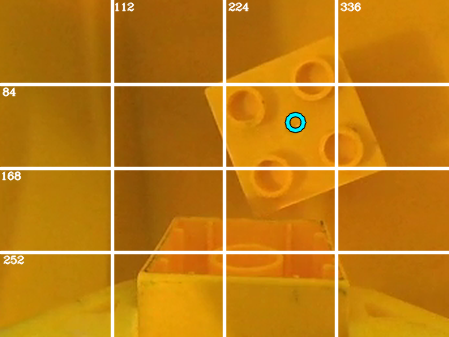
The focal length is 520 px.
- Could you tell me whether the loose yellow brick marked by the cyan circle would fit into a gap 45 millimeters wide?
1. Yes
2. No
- 1
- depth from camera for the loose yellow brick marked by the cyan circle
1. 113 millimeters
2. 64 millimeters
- 1
